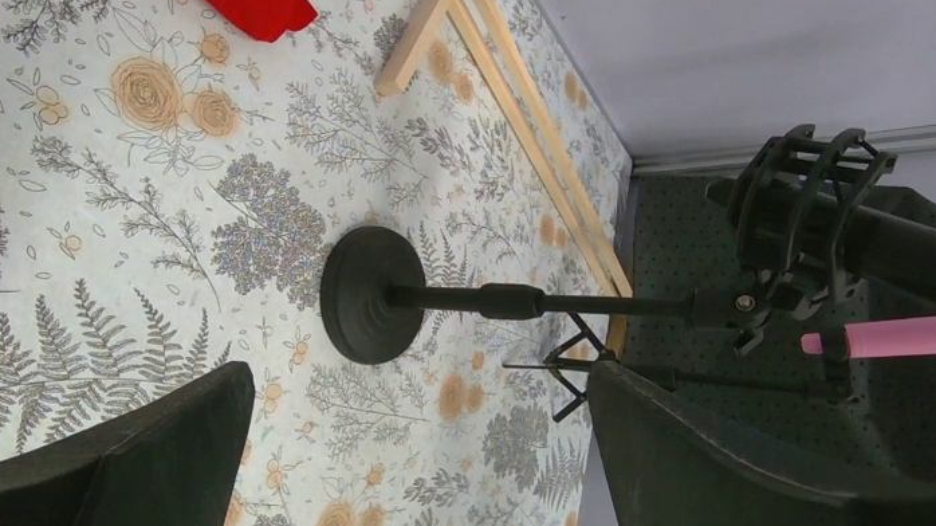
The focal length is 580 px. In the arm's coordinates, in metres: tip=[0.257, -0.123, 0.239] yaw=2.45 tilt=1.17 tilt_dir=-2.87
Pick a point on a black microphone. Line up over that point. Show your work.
Black microphone: at (928, 262)
Where the gripper would land: (60, 325)
Gap right in the image ≈ 0.234 m
Gap up in the image ≈ 0.033 m
Image right, in the arm's axes = (cos(yaw), sin(yaw)) = (cos(2.45), sin(2.45)) = (-0.770, 0.638)
Image up, in the arm's axes = (-sin(yaw), cos(yaw)) = (-0.638, -0.770)
Move = gap right × image right + gap up × image up = 0.234 × (-0.770, 0.638) + 0.033 × (-0.638, -0.770) = (-0.201, 0.124) m
New position = tip + move = (0.257, -0.123) + (-0.201, 0.124) = (0.056, 0.001) m
Length of the move = √((-0.201)² + 0.124²) = 0.236 m
Already lined up (within 0.02 m)? 0.236 ≥ 0.02, so no
